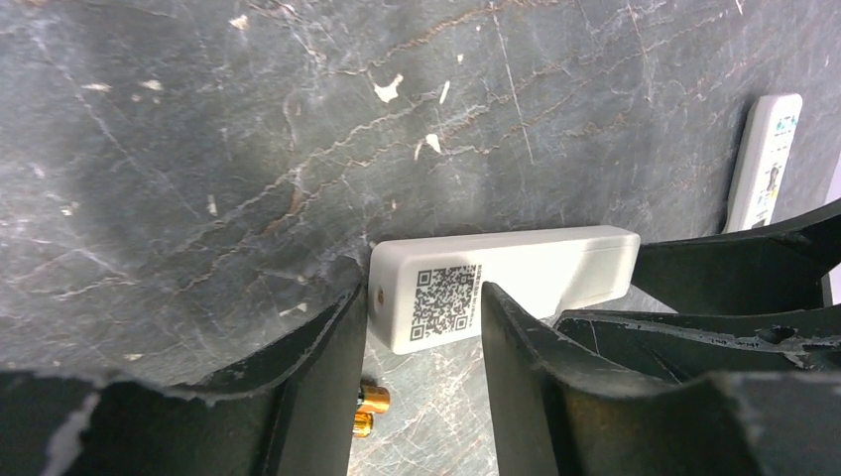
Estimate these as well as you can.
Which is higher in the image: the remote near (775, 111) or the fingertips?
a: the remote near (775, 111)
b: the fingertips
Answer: a
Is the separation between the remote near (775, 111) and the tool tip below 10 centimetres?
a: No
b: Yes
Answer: a
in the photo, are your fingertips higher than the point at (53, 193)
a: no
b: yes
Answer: a
